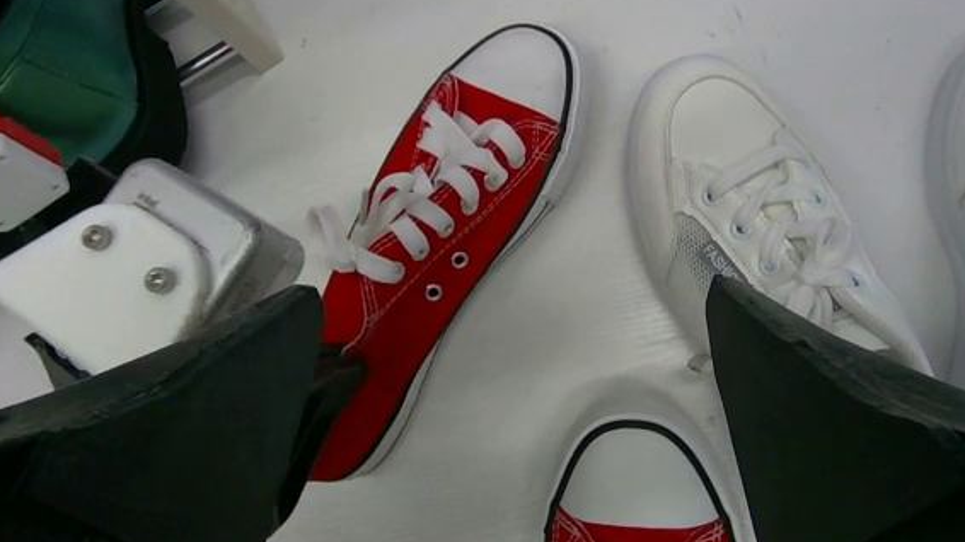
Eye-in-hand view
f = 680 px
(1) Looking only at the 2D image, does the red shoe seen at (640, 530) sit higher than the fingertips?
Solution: No
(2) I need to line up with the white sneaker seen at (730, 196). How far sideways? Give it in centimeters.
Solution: Right by 8.8 centimeters
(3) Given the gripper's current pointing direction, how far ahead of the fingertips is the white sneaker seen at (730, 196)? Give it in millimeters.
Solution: Around 106 millimeters
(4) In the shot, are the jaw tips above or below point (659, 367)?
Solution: Above
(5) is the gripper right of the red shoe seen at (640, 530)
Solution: No
